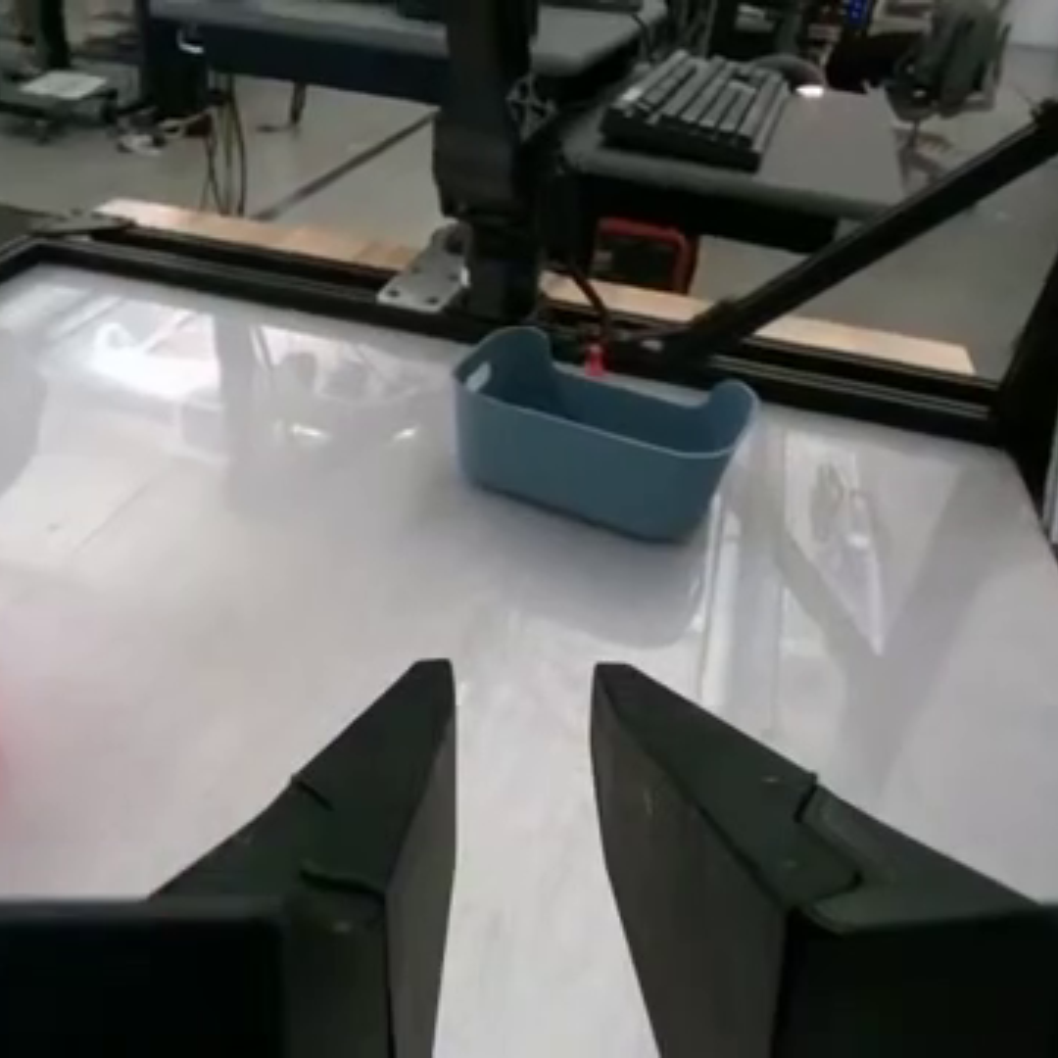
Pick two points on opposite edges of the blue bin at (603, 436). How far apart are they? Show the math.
Physical size: about 13.8 cm
Edges: (458, 399), (725, 470)
Size in the image = sqrt((725 - 458)^2 + (470 - 399)^2) = 276 px
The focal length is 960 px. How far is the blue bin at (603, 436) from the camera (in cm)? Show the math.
Depth = focal length * physical size / size in the image = 960 * 13.8 / 276 = 48.0 cm
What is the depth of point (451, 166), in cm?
60.7
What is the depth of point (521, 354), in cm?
56.5
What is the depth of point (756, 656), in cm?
43.2
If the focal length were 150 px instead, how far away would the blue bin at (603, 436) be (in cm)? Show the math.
Depth = focal length * physical size / size in the image = 150 * 13.8 / 276 = 7.5 cm
